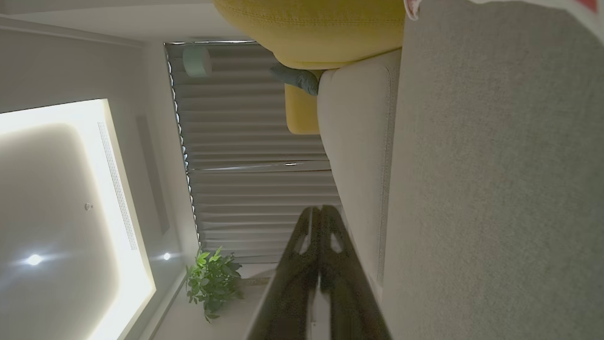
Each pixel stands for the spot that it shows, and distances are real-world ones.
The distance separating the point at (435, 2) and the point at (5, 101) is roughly 266 centimetres.
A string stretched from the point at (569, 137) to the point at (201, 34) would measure 333 centimetres.
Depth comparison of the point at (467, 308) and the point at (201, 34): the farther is the point at (201, 34).
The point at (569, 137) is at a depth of 13 centimetres.
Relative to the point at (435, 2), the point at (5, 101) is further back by 171 centimetres.
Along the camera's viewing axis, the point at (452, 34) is 23 centimetres out.
